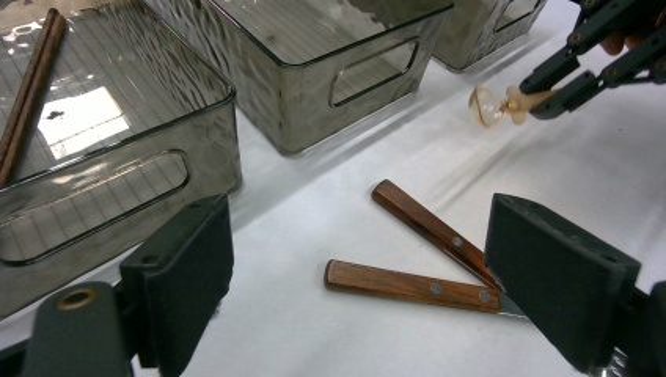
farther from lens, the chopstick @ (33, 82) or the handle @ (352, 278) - The chopstick.
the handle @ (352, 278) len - 9.7 cm.
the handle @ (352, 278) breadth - 1.4 cm.
